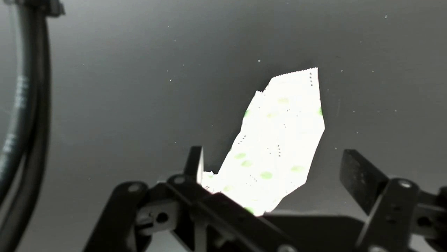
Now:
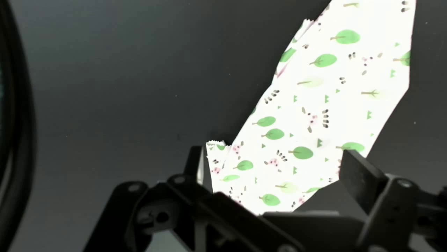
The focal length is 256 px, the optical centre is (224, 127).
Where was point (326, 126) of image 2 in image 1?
[279, 155]
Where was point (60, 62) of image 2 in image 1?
[87, 125]
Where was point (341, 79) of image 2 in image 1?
[284, 125]
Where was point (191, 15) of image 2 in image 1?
[183, 91]
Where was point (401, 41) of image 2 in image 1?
[314, 101]
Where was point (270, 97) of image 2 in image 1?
[240, 140]
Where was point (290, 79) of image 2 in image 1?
[252, 127]
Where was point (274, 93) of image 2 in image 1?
[243, 137]
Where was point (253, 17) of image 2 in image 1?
[224, 90]
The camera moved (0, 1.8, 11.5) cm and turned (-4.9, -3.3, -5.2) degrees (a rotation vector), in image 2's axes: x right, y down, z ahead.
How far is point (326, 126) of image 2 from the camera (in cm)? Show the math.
Match in image 1: (279, 155)
Lens distortion: small
Without the rotation = (279, 155) rotated by (4.9, 3.3, 5.2) degrees = (292, 139)
Shift in x = 292 - 326 = -34 px
Pixels from centre = 292 - 224 = 68 px
Depth = (focal length * move right - pixels from centre * move ahead) / shift = (256 * 0 - 68 * 11.5) / (-34) = (0 - 782) / (-34) = -782 / (-34) = 23.0 cm
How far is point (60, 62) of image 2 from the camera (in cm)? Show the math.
Match in image 1: (87, 125)
Lens distortion: small
Without the rotation = (87, 125) rotated by (4.9, 3.3, 5.2) degrees = (106, 92)
Shift in x = 106 - 60 = 46 px
Pixels from centre = 106 - 224 = -118 px
Depth = (focal length * move right - pixels from centre * move ahead) / shift = (256 * 0 - (-118) * 11.5) / 46 = (0 - (-1357)) / 46 = 1357 / 46 = 29.5 cm
